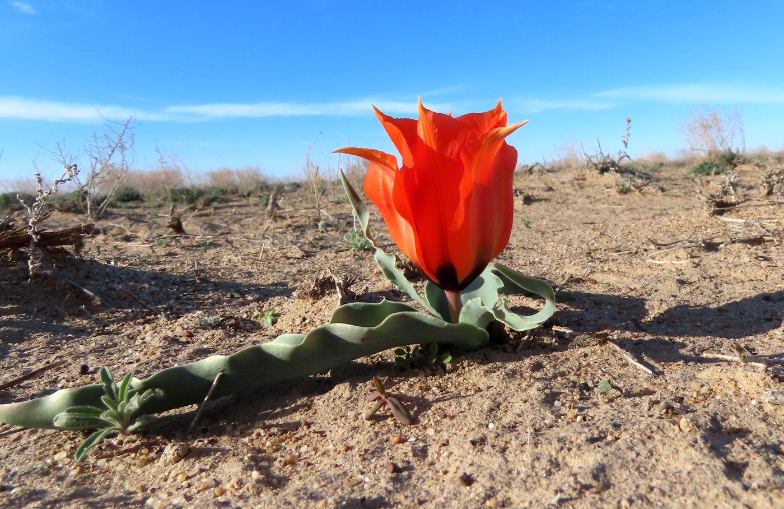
- So is the green leaf located at (x=380, y=254) further from the camera than 0.23 m, would you say?
- Yes
- Check: the tiny plant sprout located at (x=107, y=416) nearer than 0.44 m to camera?
- Yes
- Under 0.35 m from the camera, the dead twig located at (x=205, y=402)?
- Yes
- Is the camera more than 0.1 m away from the tulip petal located at (x=435, y=190)?
- Yes
- Depth of the red tulip flower from the viewer?
- In this image, the depth of the red tulip flower is roughly 0.238 m.
